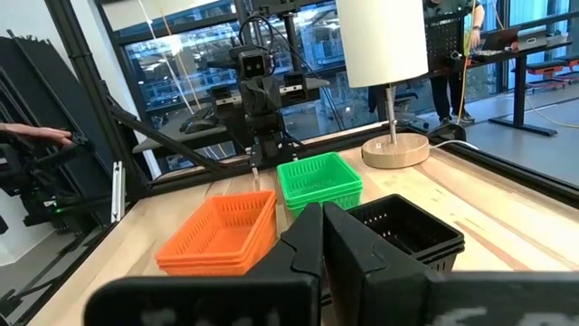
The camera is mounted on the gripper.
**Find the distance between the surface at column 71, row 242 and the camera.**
237 cm.

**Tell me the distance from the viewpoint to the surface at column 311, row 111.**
355 cm.

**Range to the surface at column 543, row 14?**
355 cm.

